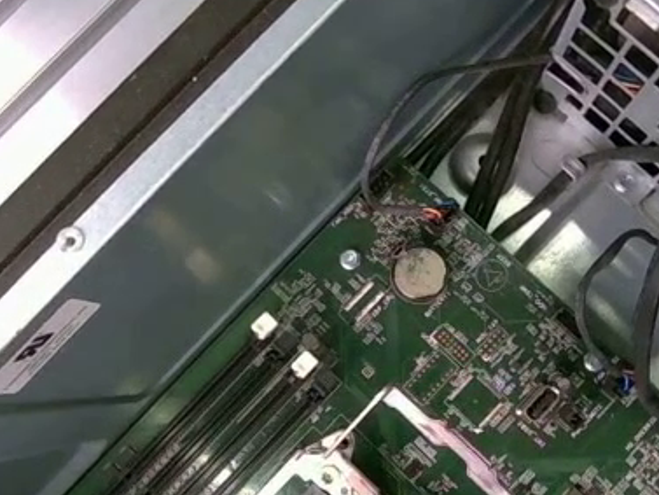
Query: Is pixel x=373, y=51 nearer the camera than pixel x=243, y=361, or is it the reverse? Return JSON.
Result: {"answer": "pixel x=373, y=51"}
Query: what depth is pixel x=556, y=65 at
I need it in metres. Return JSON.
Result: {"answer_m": 0.261}
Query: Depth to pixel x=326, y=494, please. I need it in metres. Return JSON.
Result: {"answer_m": 0.253}
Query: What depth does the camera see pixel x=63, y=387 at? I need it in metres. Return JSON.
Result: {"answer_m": 0.193}
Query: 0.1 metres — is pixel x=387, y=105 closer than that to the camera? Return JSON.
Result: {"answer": false}
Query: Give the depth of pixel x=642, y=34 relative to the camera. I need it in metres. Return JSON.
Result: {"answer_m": 0.208}
